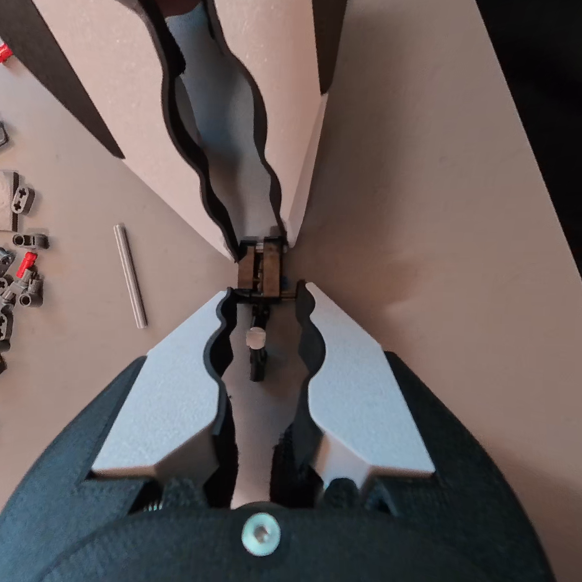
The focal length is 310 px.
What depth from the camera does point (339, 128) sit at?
0.159 meters

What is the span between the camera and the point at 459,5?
15.8 cm

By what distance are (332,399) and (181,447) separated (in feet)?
0.124

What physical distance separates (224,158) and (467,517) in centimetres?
16.5

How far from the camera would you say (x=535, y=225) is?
15.4cm

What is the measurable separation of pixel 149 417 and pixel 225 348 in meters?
0.039

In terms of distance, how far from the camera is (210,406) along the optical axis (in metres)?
0.072

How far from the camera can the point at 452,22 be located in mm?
158

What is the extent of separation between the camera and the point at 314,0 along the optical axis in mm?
90

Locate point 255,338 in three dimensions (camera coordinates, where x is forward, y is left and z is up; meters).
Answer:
(0.139, 0.018, -0.023)

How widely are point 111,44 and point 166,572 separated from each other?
0.121 m

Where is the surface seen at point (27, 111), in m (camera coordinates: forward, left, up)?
(0.167, 0.145, 0.096)

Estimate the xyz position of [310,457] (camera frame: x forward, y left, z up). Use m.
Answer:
(0.070, -0.004, -0.040)

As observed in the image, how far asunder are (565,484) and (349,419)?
0.153 meters

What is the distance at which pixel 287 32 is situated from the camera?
9.3cm

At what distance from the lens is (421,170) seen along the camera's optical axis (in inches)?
6.18

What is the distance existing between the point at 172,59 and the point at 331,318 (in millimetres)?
96

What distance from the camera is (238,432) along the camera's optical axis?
0.156 metres
